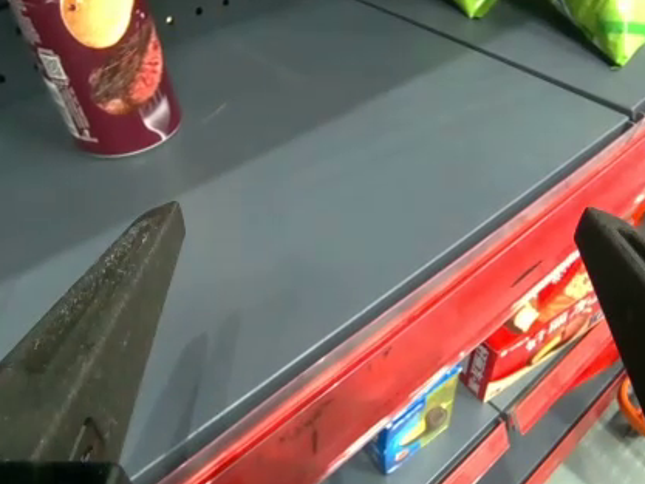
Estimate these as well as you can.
Q1. The spot at (59, 441) or the spot at (48, 147): which one is nearer the camera?
A1. The spot at (59, 441).

Q2. the spot at (518, 337) vs the spot at (449, 249), which is further away
A2. The spot at (518, 337).

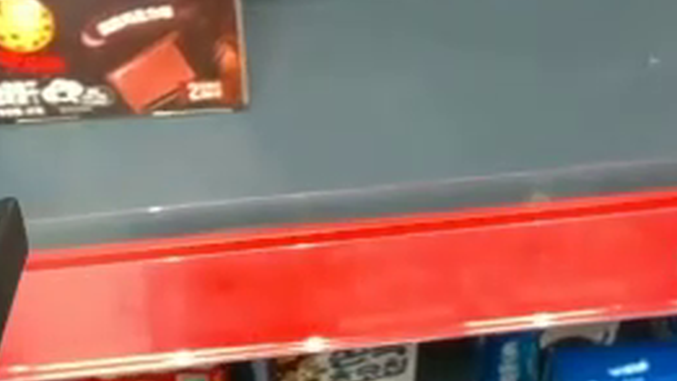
Q3. the spot at (260, 1) vs the spot at (234, 351), which is further away
A3. The spot at (260, 1).

